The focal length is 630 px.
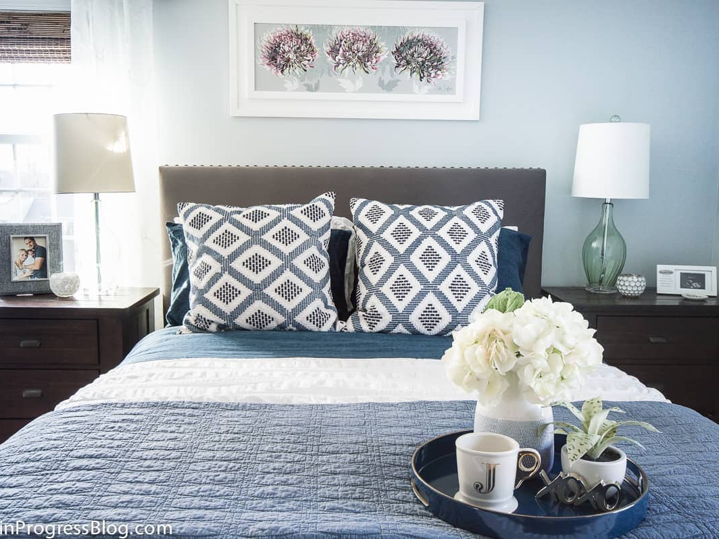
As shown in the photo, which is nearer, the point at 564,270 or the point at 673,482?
the point at 673,482

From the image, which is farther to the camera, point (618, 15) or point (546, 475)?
point (618, 15)

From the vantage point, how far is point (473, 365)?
1034 mm

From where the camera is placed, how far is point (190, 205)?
2259 millimetres

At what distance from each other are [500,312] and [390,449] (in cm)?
35

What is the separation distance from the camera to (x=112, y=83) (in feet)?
9.06

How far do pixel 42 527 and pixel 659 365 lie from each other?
2.39 meters

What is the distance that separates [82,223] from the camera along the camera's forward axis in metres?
2.78

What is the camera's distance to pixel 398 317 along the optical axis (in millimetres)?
2124

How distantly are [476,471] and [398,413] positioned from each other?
45 centimetres

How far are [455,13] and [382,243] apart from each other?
128 centimetres

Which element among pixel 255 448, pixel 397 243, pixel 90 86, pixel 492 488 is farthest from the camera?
pixel 90 86

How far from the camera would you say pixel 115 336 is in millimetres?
2389

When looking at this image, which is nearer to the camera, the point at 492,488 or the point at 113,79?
the point at 492,488

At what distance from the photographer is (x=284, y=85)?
2867 millimetres

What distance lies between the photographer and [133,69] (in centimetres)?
279

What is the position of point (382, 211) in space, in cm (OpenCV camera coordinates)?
(9, -21, 229)

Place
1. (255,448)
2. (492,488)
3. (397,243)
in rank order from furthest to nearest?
(397,243), (255,448), (492,488)

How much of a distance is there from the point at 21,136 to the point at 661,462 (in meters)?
3.00

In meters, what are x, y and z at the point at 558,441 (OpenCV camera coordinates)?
(0.39, 0.33, 1.22)

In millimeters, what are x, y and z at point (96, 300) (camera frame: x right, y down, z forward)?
(-1040, 124, 2500)

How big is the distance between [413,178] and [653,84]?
124cm

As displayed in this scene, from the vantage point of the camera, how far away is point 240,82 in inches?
113
